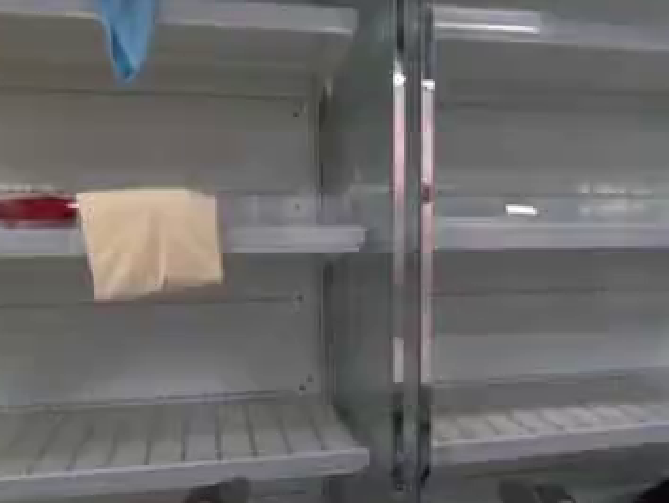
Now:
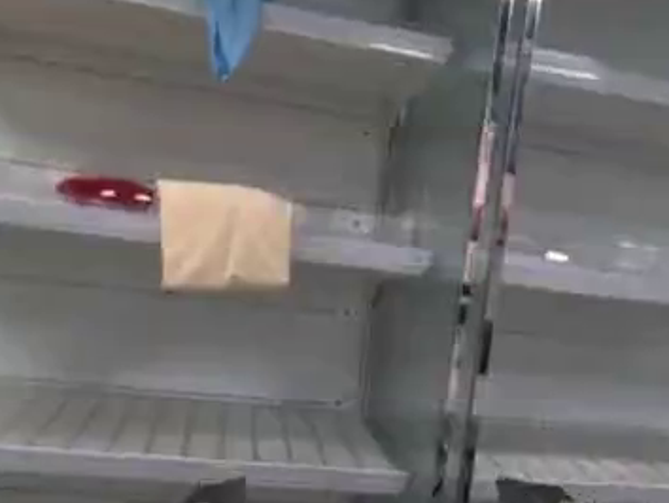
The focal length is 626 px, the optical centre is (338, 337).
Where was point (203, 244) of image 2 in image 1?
[130, 252]
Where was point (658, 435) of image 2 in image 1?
[626, 376]
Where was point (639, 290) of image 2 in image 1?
[579, 237]
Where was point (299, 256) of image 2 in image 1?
[231, 249]
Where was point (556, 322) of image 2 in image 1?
[511, 278]
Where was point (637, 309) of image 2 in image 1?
[590, 254]
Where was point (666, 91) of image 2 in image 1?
[581, 33]
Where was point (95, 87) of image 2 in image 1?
[9, 104]
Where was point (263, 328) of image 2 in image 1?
[218, 324]
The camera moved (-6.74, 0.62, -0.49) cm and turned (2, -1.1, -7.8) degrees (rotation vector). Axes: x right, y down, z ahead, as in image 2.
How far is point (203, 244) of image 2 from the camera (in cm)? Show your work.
In image 1: (130, 252)
Lens distortion: small
Without the rotation = (130, 252) rotated by (-2, 1.1, 7.8) degrees = (156, 248)
Shift in x = 156 − 203 = -47 px
Pixels from centre = 156 − 338 = -182 px
Depth = (focal length × move right − pixels from centre × move ahead) ÷ shift = (626 × (-6.74) − (-182) × (-0.49)) ÷ (-47) = (-4219.24 − 89.18) ÷ (-47) = -4308.42 ÷ (-47) = 91.7 cm
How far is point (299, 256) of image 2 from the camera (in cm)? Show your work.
In image 1: (231, 249)
Lens distortion: small
Without the rotation = (231, 249) rotated by (-2, 1.1, 7.8) degrees = (255, 259)
Shift in x = 255 − 299 = -44 px
Pixels from centre = 255 − 338 = -83 px
Depth = (focal length × move right − pixels from centre × move ahead) ÷ shift = (626 × (-6.74) − (-83) × (-0.49)) ÷ (-44) = (-4219.24 − 40.67) ÷ (-44) = -4259.91 ÷ (-44) = 96.8 cm
